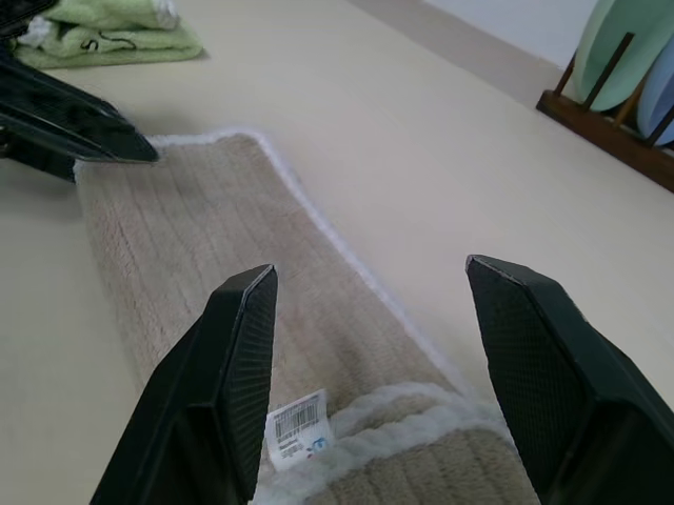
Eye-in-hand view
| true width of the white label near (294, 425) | 2.3 centimetres |
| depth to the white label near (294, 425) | 14.8 centimetres |
